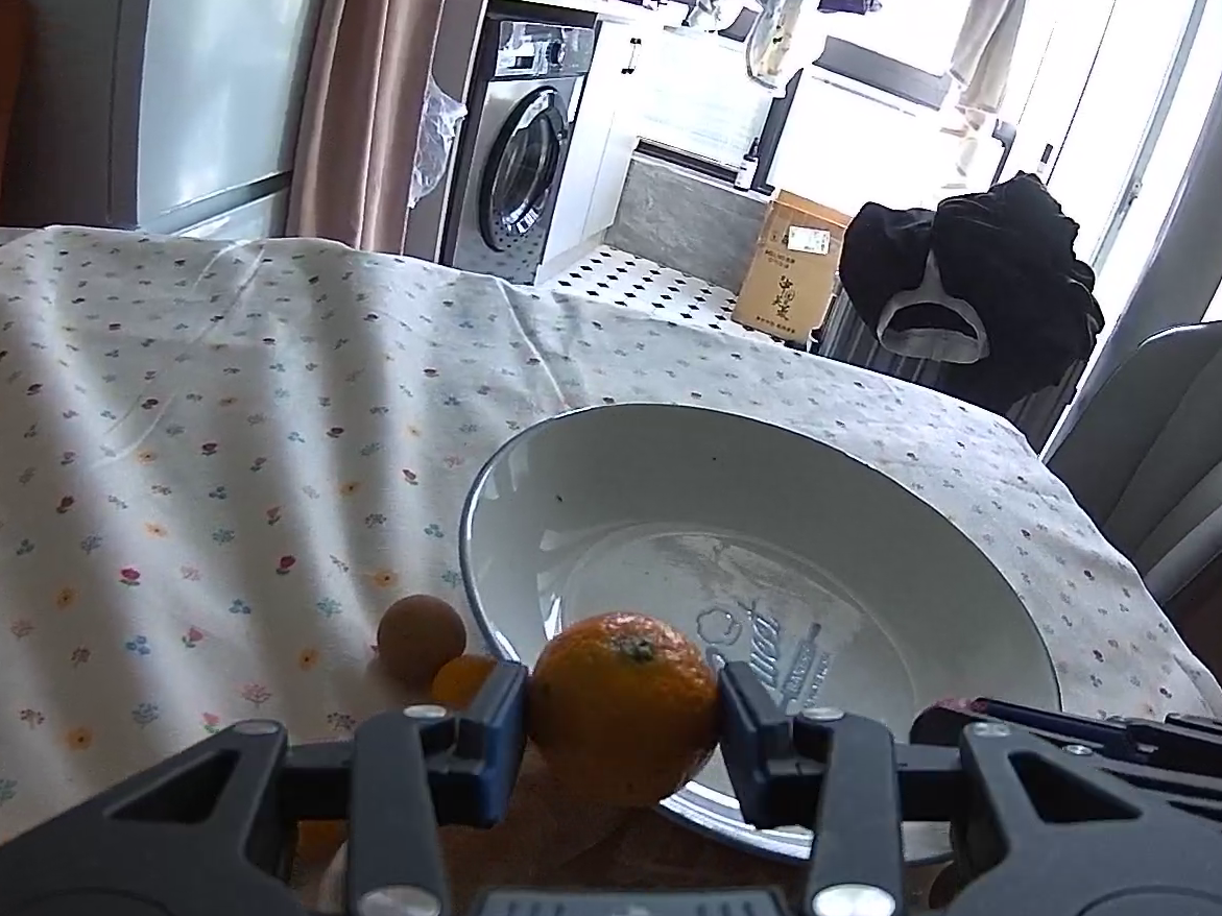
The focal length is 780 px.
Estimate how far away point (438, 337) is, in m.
0.394
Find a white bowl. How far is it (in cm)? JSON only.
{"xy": [637, 467], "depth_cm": 29.7}
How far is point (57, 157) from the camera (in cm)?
71.6
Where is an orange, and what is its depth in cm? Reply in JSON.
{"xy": [624, 704], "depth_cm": 12.5}
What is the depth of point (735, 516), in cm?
30.7
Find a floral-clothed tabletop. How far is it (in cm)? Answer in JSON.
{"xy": [114, 446], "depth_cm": 25.3}
